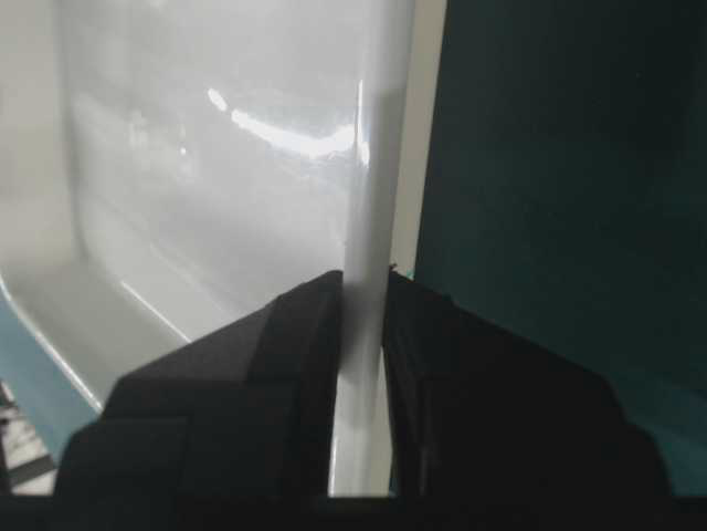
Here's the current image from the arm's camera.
**Question:** Is the spot at pixel 669,71 nearer the camera than the spot at pixel 530,302, or is it the reverse?
**Answer:** the spot at pixel 669,71

**Question:** Guess how far the spot at pixel 18,125 is from the lens. Roughly is fine.
**Answer:** 32 cm

**Question:** How much distance separates the camera from the spot at pixel 647,319? Roughly is fine.
**Answer:** 14 cm

**Question:** distance camera the spot at pixel 534,93
Roughly is fine.
**Answer:** 15 cm

**Question:** Along the viewing direction, how far away is the spot at pixel 560,261? Roughly is fine.
**Answer:** 15 cm

**Question:** I'd like the distance from the camera to the spot at pixel 610,302. Roughly is fine.
**Answer:** 15 cm

